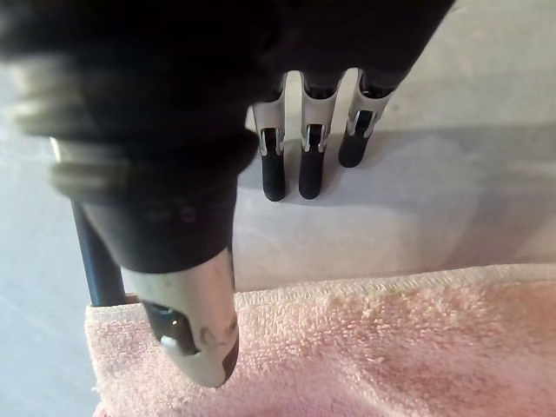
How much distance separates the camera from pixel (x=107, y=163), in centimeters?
Maybe 4.6 cm.
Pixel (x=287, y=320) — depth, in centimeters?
12.2 cm from the camera.
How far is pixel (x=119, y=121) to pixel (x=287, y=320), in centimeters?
They're about 10.6 cm apart.
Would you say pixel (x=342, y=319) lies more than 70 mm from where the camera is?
yes
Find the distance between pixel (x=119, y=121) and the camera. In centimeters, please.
It's 4.2 cm away.
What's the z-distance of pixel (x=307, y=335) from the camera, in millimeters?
Somewhere near 118 mm.
